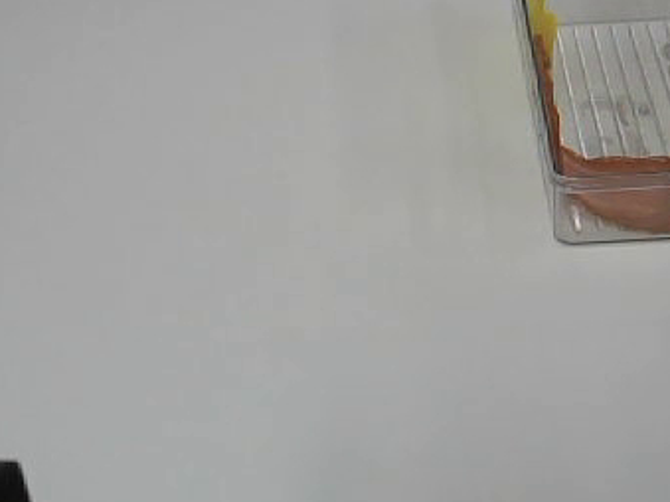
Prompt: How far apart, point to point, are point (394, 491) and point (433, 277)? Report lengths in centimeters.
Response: 11.2 centimeters

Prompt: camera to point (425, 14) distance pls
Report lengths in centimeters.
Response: 59.8 centimeters

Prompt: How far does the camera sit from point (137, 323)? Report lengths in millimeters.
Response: 459 millimeters

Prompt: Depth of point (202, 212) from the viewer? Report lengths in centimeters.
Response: 50.3 centimeters

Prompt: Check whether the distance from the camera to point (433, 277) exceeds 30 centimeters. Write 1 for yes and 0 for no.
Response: 1

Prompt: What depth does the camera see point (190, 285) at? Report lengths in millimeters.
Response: 471 millimeters

